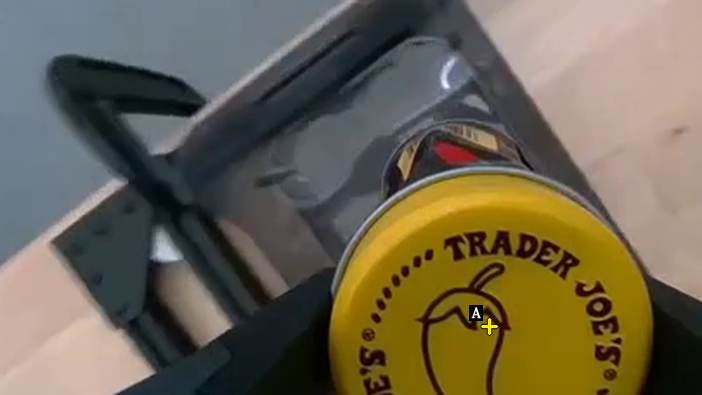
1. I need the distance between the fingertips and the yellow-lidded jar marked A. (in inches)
Roughly 1.2 inches.
